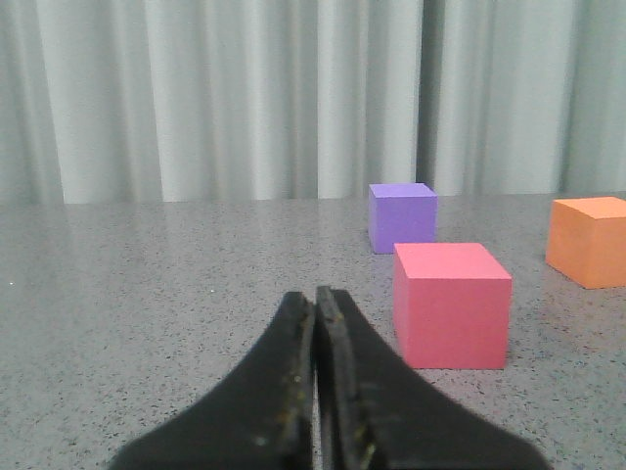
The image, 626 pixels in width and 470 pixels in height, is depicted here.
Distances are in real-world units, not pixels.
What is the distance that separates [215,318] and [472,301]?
0.19 metres

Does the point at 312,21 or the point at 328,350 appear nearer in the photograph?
the point at 328,350

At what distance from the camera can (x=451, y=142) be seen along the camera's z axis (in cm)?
70.3

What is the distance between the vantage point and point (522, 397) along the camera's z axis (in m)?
0.27

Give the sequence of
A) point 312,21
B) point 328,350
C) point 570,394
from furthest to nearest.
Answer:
point 312,21 > point 570,394 > point 328,350

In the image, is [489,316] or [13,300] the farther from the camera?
[13,300]

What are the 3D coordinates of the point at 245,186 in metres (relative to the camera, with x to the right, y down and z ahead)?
(-0.105, -0.041, 0.738)

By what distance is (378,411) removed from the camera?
66 mm

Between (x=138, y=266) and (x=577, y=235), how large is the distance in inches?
15.73

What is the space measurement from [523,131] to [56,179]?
0.70 metres

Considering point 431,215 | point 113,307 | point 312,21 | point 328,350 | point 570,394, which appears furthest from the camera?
point 312,21

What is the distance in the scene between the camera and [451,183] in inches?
28.38

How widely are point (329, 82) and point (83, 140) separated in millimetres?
364

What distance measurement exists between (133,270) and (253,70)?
342 millimetres

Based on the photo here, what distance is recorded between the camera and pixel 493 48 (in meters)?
0.70

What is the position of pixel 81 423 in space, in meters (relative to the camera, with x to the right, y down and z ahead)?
(-0.123, 0.111, 0.256)

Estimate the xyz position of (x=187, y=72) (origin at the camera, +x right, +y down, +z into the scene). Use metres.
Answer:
(-0.180, -0.199, 0.685)

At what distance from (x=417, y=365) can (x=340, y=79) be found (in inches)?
18.80

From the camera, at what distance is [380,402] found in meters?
0.07

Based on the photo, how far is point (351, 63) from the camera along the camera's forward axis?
683mm

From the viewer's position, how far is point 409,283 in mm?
282

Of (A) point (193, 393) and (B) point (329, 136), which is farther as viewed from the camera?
(B) point (329, 136)

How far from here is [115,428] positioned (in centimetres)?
25.2
